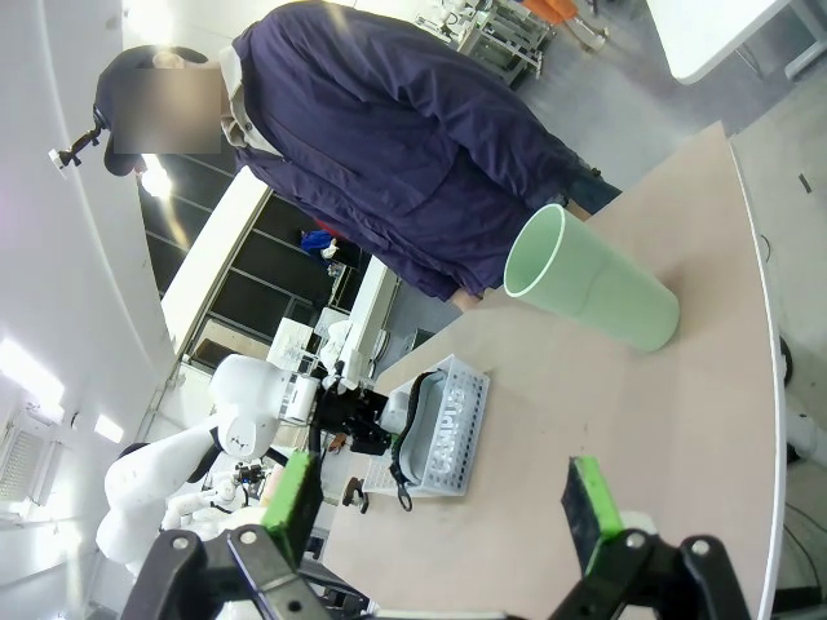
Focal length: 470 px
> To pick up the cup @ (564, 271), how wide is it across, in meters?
Close to 0.070 m.
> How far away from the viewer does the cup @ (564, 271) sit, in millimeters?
Roughly 352 mm.
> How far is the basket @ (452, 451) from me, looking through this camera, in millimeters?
The camera is 660 mm from the basket @ (452, 451).
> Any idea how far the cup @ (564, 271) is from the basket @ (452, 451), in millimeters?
About 389 mm.
